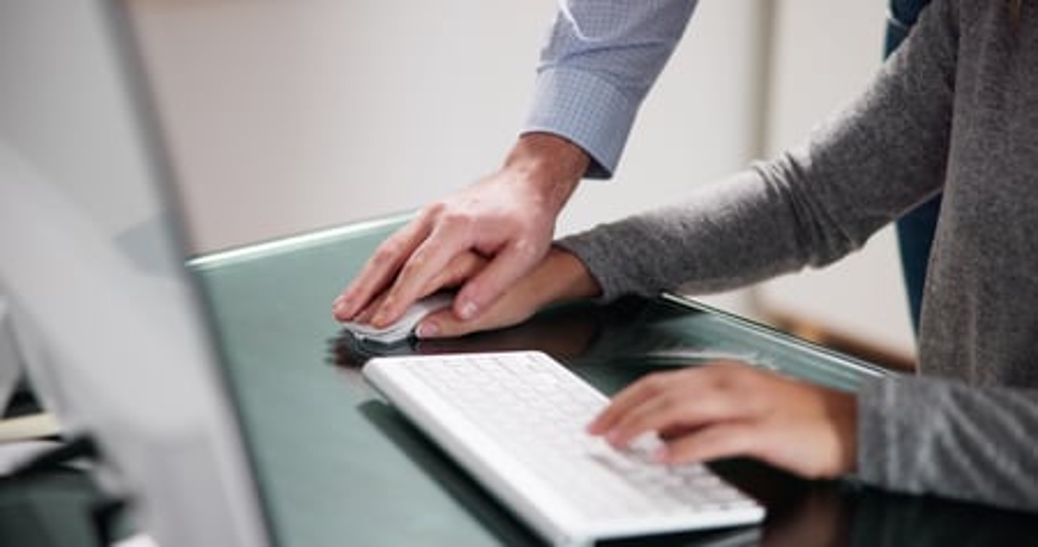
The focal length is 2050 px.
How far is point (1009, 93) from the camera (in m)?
1.497
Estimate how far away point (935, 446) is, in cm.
124.0
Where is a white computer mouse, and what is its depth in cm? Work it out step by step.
Pixel: (402, 321)
Opposite edges: (358, 338), (453, 298)
Span in the image = sqrt((453 - 358)**2 + (338 - 298)**2) = 103 px
Physical span ~ 7.5 cm
Depth = focal length * physical span / span in the image = 2050 * 7.5 / 103 = 149.3 cm
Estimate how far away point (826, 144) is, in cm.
166.2
